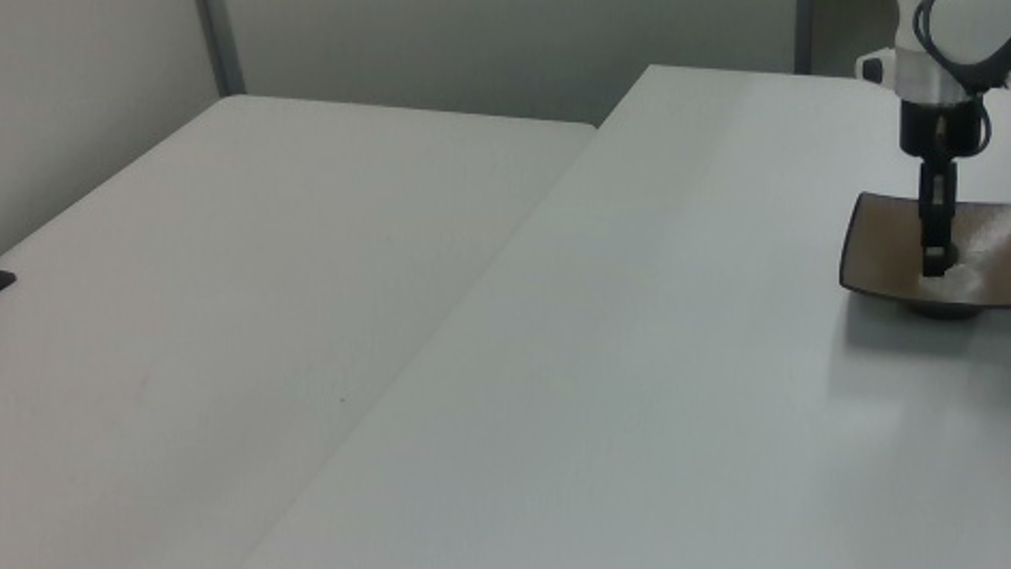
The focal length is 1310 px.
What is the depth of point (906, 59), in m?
1.199
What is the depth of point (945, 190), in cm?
124.5
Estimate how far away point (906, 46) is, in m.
1.194
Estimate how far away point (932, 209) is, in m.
1.232
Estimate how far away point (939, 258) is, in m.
1.295
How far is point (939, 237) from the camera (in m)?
1.266
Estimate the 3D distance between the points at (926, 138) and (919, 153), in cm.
1.7
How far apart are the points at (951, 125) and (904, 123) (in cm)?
4.7
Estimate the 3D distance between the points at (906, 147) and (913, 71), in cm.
7.8
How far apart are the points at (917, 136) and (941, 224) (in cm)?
8.6
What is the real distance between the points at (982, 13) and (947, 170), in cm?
22.0
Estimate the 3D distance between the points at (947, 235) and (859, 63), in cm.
18.8
